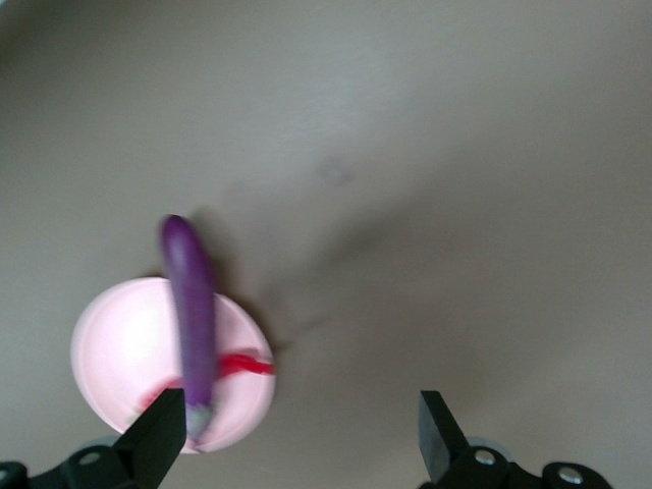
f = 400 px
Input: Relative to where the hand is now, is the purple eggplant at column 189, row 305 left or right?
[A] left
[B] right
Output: [A] left
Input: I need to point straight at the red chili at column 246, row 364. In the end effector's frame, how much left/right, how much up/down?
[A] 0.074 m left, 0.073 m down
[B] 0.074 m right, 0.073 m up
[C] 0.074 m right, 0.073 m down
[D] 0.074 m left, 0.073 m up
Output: [A] 0.074 m left, 0.073 m down
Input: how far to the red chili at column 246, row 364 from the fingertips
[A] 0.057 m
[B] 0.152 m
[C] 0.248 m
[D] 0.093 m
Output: [C] 0.248 m
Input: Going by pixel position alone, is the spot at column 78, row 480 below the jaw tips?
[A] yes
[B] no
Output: [A] yes
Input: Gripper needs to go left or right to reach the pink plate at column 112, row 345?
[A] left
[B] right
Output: [A] left
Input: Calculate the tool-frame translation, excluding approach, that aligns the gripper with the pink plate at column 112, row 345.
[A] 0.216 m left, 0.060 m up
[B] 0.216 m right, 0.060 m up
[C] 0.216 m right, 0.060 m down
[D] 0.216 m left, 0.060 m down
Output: [D] 0.216 m left, 0.060 m down
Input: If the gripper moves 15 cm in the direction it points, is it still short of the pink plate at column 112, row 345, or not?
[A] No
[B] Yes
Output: [B] Yes
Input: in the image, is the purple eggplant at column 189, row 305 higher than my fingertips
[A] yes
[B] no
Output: [A] yes
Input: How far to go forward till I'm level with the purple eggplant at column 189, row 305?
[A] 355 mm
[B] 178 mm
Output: [B] 178 mm
